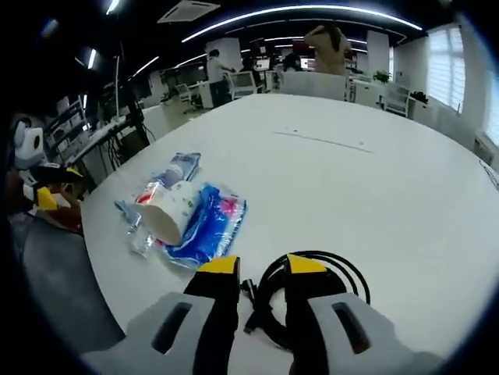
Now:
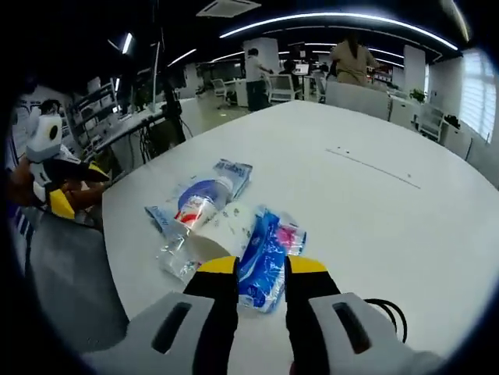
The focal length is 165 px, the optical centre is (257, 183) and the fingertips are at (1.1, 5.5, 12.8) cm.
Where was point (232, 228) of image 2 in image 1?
[174, 198]
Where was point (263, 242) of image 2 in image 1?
[203, 211]
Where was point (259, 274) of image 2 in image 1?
[204, 241]
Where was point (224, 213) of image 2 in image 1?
[169, 189]
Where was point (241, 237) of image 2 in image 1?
[182, 206]
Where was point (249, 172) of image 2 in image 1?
[198, 159]
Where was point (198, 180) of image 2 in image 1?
[157, 173]
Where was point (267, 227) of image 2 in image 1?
[208, 198]
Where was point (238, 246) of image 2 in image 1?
[178, 212]
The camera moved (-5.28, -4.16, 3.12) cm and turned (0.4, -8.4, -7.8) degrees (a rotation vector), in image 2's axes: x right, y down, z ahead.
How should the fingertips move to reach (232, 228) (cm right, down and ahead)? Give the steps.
Match in image 1: (174, 198)
Lens distortion: small
Without the rotation = (174, 198) rotated by (-0.4, 8.4, 7.8) degrees = (201, 189)
Disparity in y = 189 - 228 = -39 px
Pixels from centre = 189 - 183 = 6 px
Depth = (focal length · move down - pixels from centre · move ahead) / disparity = (165 · (-4.16) - 6 · 3.12) / (-39) = (-686.4 - 18.72) / (-39) = -705.12 / (-39) = 18.1 cm
Right of the camera ≈ -2.8 cm
Down from the camera ≈ 5.1 cm
Offset = (right, down, depth) - fingertips = (-2.8, 5.1, 18.1) - (1.1, 5.5, 12.8) = (-3.9, -0.4, 5.3) cm
Between the fingers? no
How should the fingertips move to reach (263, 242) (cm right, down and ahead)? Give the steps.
Match in image 1: (203, 211)
Lens distortion: small
Without the rotation = (203, 211) rotated by (-0.4, 8.4, 7.8) degrees = (225, 205)
Disparity in x = 225 - 263 = -38 px
Pixels from centre = 225 - 257 = -32 px
Depth = (focal length · move right - pixels from centre · move ahead) / disparity = (165 · (-5.28) - (-32) · 3.12) / (-38) = (-871.2 - (-99.84)) / (-38) = -771.36 / (-38) = 20.3 cm
Right of the camera ≈ 0.8 cm
Down from the camera ≈ 7.7 cm
Offset = (right, down, depth) - fingertips = (0.8, 7.7, 20.3) - (1.1, 5.5, 12.8) = (-0.3, 2.2, 7.5) cm
Between the fingers? no
